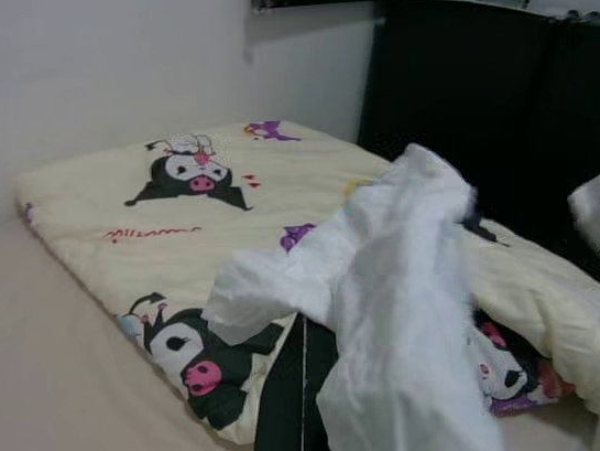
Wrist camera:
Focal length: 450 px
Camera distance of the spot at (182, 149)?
About 0.936 m.
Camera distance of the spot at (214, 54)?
About 0.999 m.
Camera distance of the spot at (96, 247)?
About 0.720 m.
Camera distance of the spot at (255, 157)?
About 0.978 m.
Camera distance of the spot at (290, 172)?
About 0.955 m.
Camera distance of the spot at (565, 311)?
About 0.529 m.
